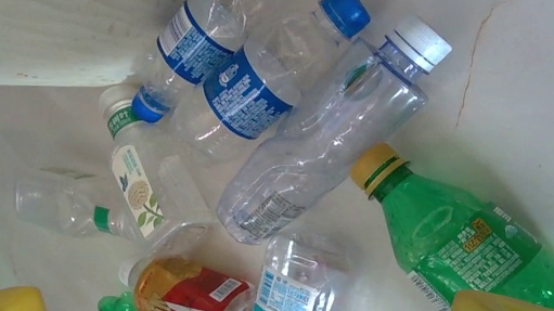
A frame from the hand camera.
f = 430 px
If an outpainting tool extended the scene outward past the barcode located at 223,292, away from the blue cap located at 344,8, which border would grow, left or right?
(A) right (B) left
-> (B)
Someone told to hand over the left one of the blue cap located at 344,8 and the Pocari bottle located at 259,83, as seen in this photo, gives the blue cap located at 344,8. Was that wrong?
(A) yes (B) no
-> (A)
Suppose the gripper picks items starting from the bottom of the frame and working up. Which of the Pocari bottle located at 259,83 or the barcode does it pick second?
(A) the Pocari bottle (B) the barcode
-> (A)
